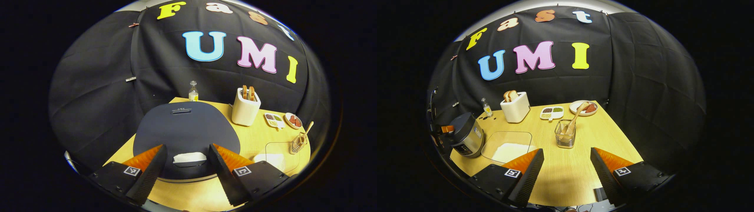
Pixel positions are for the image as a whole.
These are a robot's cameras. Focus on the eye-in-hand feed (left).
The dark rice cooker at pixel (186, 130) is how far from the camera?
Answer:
19 cm
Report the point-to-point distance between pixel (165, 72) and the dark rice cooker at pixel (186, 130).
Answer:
64 cm
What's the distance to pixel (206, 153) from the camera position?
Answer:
14 cm
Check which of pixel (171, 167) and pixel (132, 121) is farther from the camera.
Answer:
pixel (132, 121)
